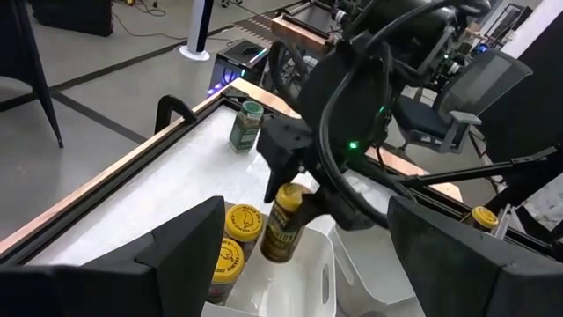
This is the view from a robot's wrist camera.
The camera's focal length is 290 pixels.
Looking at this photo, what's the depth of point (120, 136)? approx. 1.69 metres
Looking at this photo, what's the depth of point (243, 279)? approx. 0.42 metres
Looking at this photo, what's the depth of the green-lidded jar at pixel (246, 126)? approx. 0.59 metres
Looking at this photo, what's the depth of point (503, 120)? approx. 3.39 metres
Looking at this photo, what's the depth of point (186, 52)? approx. 2.78 metres
